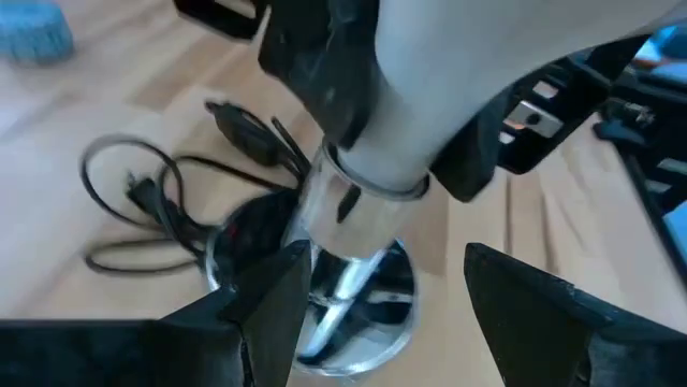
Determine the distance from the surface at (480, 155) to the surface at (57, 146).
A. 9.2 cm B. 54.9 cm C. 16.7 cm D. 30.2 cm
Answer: D.
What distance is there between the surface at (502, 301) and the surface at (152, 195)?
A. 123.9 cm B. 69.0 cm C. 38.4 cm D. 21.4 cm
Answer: D.
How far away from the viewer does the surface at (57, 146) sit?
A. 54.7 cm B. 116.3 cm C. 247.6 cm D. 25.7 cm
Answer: D.
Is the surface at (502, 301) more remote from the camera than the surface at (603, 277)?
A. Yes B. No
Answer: B.
